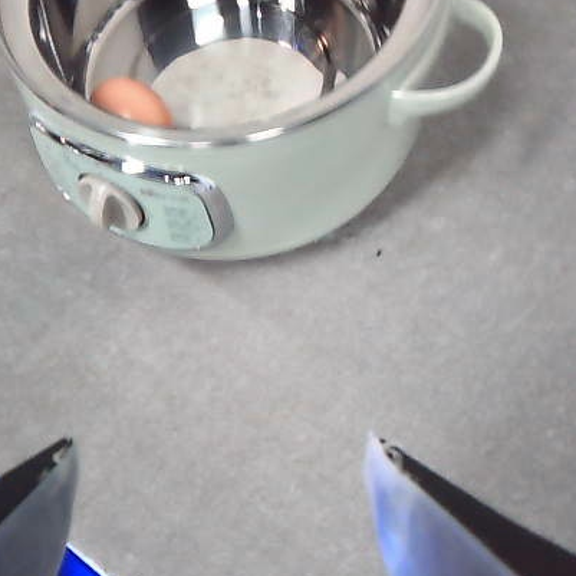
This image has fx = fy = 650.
The arm's lateral step to align the jaws with the egg is 6.2 cm to the left.
The lateral correction needed for the pot handle is to the right.
Along the tool axis, the egg sits beyond the tool tip by 28.4 cm.
The approach-axis offset between the TCP and the pot handle is 24.7 cm.
In the wrist view, the vertical jog that puts the tool tip in line with the egg is 6.1 cm up.
